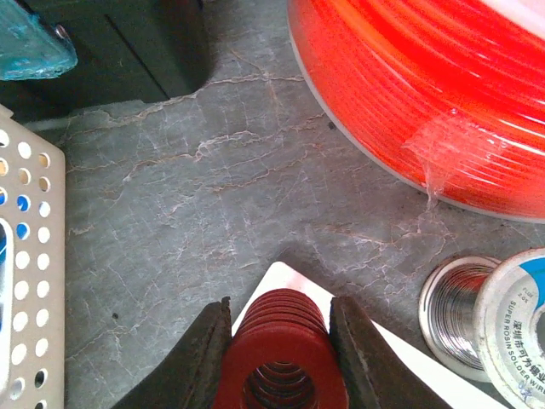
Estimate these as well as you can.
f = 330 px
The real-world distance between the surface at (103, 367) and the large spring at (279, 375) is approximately 134 mm.
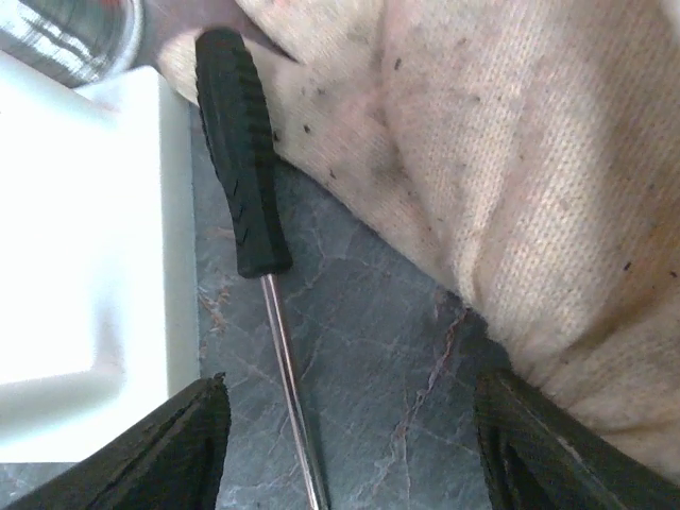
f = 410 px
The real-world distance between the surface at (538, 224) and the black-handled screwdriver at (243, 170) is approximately 75 mm.
